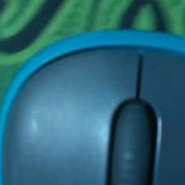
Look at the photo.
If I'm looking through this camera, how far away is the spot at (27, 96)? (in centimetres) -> That's 9.8 cm.
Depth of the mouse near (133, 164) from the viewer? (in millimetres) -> The depth is 92 mm.
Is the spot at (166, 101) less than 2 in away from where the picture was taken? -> no
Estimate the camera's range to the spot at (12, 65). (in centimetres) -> I'd estimate 19.5 cm.
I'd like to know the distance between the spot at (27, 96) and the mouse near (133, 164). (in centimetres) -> Close to 2.6 cm.
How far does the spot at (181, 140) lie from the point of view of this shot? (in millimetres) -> About 92 mm from the camera.
